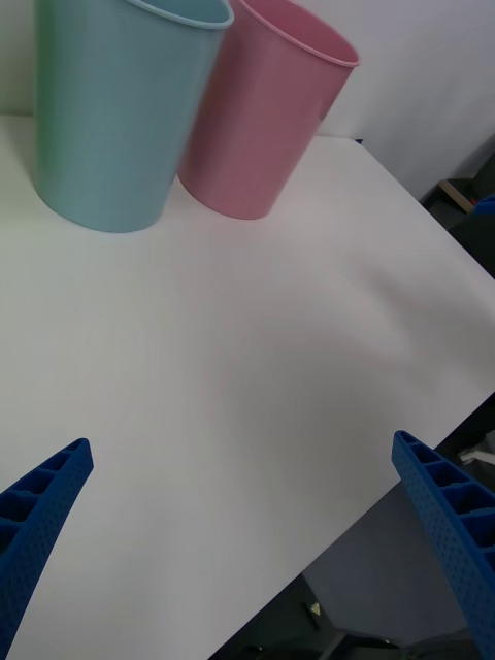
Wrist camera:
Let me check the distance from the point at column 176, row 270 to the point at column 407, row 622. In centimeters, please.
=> 133cm
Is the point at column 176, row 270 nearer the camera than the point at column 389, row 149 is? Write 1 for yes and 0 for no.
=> 1
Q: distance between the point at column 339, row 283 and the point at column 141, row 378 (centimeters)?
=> 33cm
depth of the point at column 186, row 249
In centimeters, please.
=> 47cm
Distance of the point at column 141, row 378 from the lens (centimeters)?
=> 35cm
